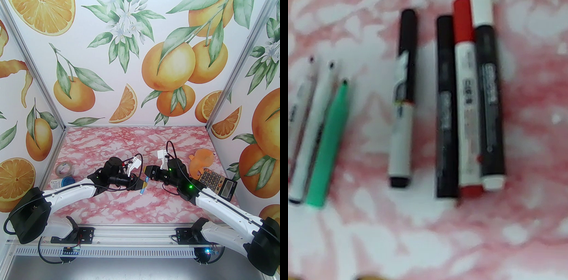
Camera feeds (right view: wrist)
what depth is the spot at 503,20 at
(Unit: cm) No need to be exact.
32 centimetres
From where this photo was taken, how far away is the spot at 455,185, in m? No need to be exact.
0.30 metres
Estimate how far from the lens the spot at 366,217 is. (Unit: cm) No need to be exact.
36 centimetres
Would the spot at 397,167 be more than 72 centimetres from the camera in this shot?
Nope
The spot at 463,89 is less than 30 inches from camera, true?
Yep
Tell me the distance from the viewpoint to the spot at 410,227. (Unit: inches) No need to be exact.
13 inches
